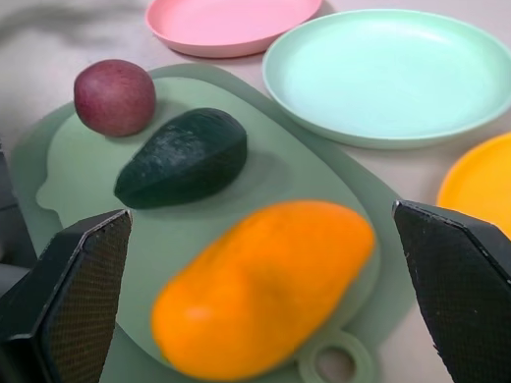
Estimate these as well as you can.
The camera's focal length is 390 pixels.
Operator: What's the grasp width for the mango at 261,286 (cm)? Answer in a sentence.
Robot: The mango at 261,286 is roughly 5.7 cm across.
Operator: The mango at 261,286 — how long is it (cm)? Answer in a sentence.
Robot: The overall length of the mango at 261,286 works out to 10.8 cm.
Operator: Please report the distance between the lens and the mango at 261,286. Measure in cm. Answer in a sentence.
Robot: Measured from the camera, the mango at 261,286 is 15.6 cm away.
